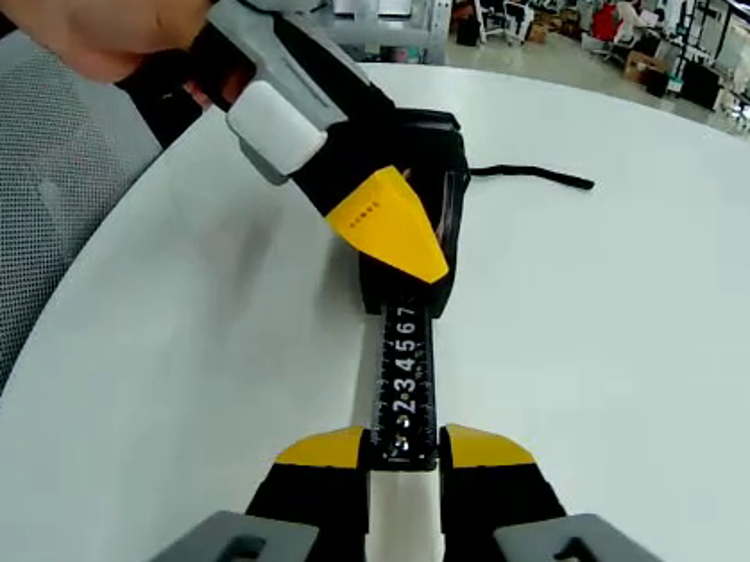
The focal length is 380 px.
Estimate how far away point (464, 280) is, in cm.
21.2
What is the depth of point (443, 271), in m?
0.158
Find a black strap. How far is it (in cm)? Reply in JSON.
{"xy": [579, 183], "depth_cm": 29.0}
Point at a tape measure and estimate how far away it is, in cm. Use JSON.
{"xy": [405, 423], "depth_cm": 11.8}
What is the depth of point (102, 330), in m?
0.160
